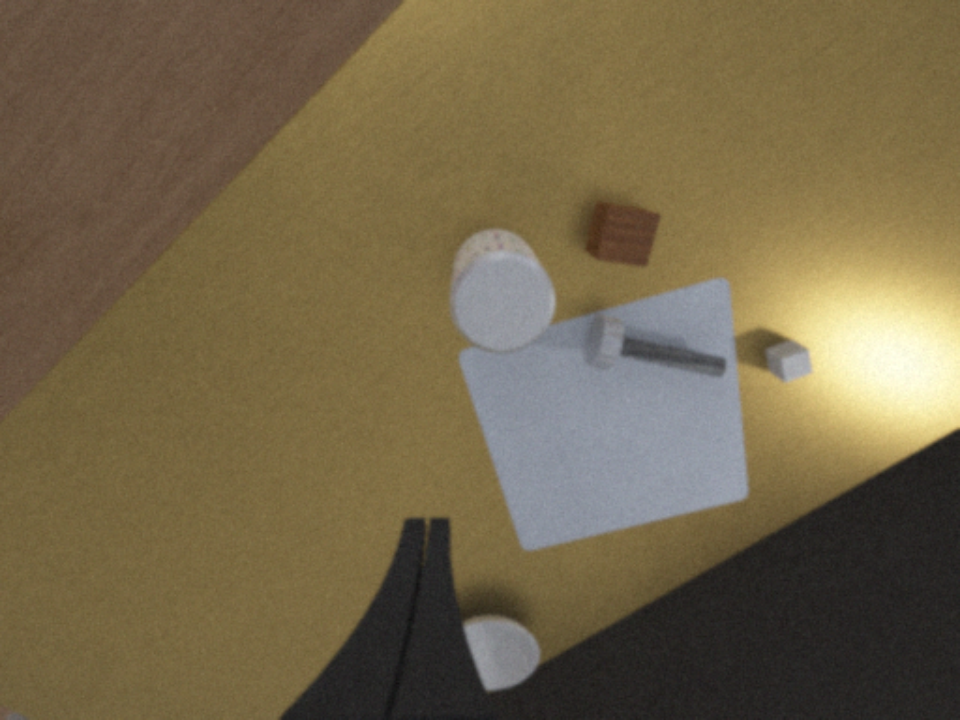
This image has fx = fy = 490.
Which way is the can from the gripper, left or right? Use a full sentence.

The lateral correction needed for the can is to the right.

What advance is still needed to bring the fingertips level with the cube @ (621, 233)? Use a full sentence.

To be level with the cube @ (621, 233), the gripper must still advance 0.301 metres.

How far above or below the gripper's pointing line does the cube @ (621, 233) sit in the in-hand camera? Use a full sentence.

In end-effector coordinates, the vertical delta from the gripper's pointing axis to the cube @ (621, 233) is 0.028 metres up.

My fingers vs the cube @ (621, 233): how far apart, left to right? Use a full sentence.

The sideways correction needed to align the end effector with the cube @ (621, 233) is 0.131 metres right.

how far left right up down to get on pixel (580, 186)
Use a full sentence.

Getting the TCP in line with pixel (580, 186) takes 0.104 metres right and 0.061 metres up.

